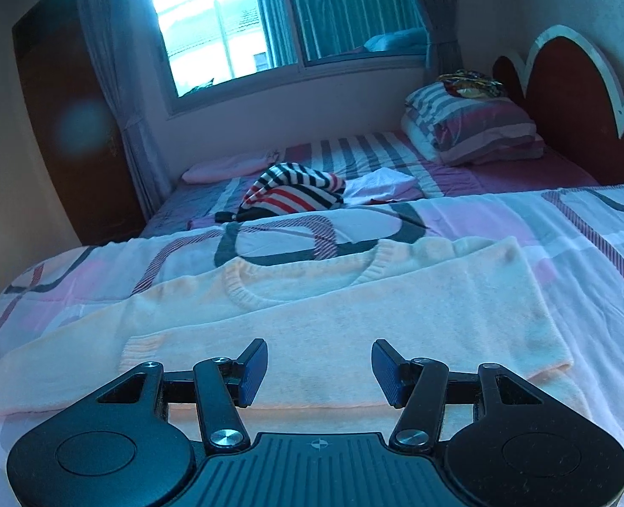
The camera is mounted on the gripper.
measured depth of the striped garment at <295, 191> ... 839 mm
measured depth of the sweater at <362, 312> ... 255 mm
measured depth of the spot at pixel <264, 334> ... 254 mm
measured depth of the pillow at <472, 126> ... 1068 mm
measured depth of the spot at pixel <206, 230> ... 452 mm
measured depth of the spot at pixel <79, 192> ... 1915 mm
